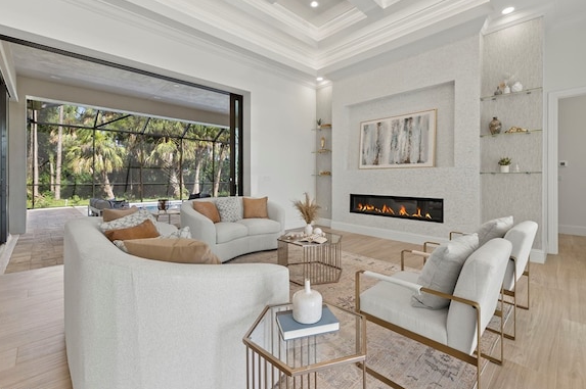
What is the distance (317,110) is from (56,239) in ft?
19.0

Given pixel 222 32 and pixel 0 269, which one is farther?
pixel 222 32

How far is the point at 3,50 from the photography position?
4131 mm

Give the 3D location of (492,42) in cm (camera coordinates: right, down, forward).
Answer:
(300, -229, 416)

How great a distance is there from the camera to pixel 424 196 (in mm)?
4853

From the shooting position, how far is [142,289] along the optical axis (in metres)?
1.18

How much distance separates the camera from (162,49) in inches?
172

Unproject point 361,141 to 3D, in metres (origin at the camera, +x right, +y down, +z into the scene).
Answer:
(1.43, -1.10, 5.87)

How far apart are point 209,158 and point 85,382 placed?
1058 centimetres

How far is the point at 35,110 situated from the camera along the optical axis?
8120mm

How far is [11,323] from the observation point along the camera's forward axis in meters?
2.36

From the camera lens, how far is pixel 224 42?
15.4 feet

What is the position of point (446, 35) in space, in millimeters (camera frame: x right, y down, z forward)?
(2358, -2449, 4269)

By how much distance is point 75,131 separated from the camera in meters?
9.07

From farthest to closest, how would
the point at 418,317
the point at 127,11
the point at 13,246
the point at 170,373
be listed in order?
the point at 13,246, the point at 127,11, the point at 418,317, the point at 170,373

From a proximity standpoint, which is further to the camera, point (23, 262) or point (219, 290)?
point (23, 262)

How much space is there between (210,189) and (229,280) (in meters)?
10.6

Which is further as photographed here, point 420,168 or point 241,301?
point 420,168

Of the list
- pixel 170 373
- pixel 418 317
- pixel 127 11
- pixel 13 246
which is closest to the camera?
pixel 170 373

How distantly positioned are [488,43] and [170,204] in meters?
8.80

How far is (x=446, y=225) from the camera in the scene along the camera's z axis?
15.1 ft

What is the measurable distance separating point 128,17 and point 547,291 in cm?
604

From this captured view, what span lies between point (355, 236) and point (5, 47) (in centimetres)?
635
